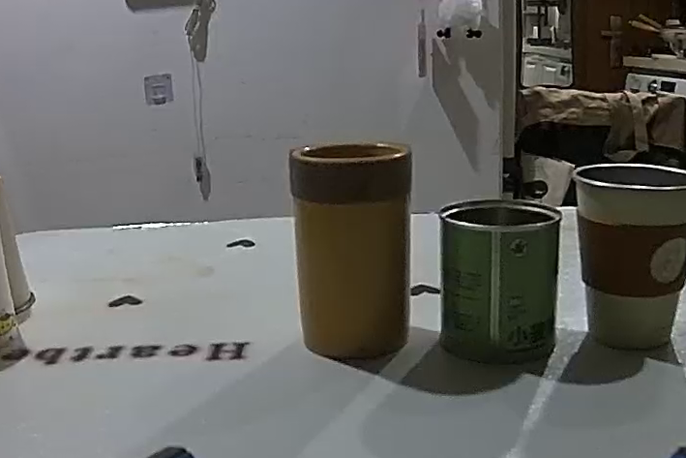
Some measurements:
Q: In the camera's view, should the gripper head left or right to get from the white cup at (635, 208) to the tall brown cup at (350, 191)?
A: left
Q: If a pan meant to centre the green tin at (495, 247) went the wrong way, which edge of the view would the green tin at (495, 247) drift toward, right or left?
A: right
